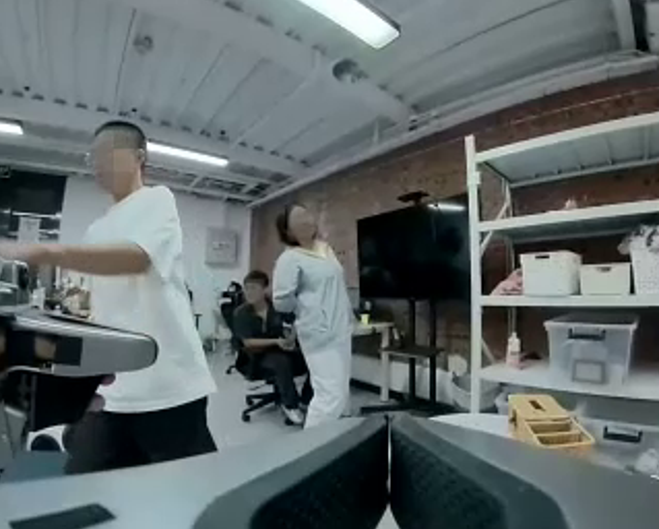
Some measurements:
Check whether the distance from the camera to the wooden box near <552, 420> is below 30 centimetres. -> no
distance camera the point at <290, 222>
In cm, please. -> 181.2 centimetres
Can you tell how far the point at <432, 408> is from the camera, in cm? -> 222.7 centimetres
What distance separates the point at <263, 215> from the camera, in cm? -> 566.6 centimetres
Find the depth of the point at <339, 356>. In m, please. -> 1.749 metres
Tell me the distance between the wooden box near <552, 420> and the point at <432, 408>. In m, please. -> 1.844 metres
